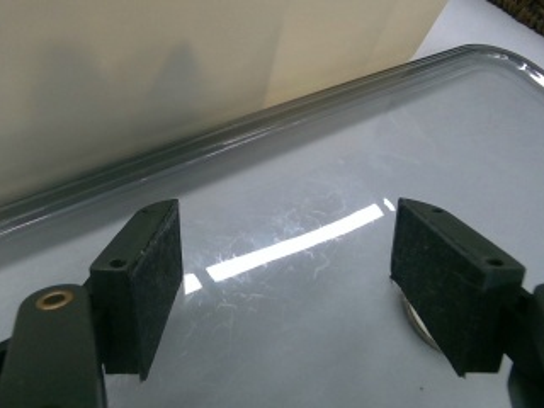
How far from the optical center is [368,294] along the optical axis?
12.7 centimetres

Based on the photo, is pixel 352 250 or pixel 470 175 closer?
pixel 352 250

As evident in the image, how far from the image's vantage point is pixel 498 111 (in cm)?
19.4

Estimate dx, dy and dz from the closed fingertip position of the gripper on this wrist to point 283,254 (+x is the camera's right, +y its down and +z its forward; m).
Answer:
(0.001, 0.010, 0.016)

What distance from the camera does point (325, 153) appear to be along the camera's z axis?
15.9 centimetres

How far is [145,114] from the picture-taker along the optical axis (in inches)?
4.84

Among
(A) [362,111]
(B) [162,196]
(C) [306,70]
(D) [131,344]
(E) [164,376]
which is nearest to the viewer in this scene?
(D) [131,344]

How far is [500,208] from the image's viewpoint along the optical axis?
0.520 feet

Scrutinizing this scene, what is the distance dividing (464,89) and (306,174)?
0.11 m

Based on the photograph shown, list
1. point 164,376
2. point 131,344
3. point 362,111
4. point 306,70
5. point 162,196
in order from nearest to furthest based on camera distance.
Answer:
point 131,344 → point 164,376 → point 162,196 → point 306,70 → point 362,111

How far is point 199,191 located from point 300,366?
70 millimetres

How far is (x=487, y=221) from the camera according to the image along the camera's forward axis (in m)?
0.15

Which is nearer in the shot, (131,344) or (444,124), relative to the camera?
(131,344)

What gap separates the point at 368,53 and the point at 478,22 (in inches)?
4.94

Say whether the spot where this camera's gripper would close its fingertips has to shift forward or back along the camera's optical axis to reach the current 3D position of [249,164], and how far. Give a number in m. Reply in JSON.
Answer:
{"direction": "forward", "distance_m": 0.035}

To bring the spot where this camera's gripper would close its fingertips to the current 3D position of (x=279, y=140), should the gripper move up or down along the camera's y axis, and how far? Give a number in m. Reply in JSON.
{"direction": "up", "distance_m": 0.035}

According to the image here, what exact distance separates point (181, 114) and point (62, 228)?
0.06 m

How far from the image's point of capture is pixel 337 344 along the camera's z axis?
116mm

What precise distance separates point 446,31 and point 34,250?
0.25 metres

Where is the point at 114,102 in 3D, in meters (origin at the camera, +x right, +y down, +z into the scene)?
(-0.049, -0.031, 0.112)

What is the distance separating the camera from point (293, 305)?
0.12 metres

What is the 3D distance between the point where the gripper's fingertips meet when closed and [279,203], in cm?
2.9

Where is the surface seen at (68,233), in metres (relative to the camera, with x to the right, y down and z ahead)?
(-0.069, 0.010, 0.120)

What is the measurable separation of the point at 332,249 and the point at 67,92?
0.322ft

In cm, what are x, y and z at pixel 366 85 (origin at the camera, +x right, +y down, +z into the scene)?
(4.6, -5.8, 18.4)

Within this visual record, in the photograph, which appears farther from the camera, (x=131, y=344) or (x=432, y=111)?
(x=432, y=111)

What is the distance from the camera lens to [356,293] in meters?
0.13
